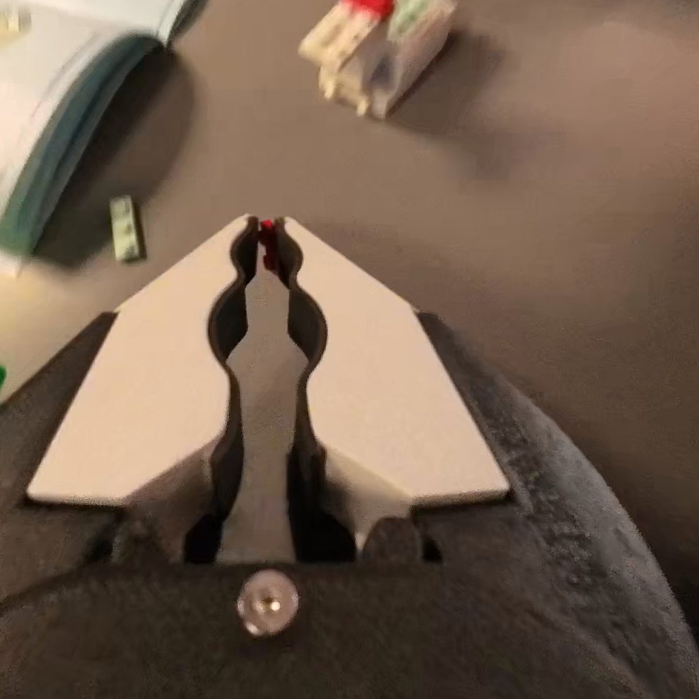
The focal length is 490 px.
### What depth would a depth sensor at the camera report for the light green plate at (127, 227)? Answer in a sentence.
From the lens, the light green plate at (127, 227) is about 0.164 m away.

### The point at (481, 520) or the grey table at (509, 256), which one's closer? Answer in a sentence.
Of the grey table at (509, 256) and the point at (481, 520), the one in front from the camera's view is the point at (481, 520).

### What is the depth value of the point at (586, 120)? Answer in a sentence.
The estimated depth of the point at (586, 120) from the camera is 0.195 m.

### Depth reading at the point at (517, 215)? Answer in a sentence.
Along the camera's viewing axis, the point at (517, 215) is 0.182 m out.

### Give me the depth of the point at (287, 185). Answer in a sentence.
Seen from the camera, the point at (287, 185) lies at a depth of 0.179 m.

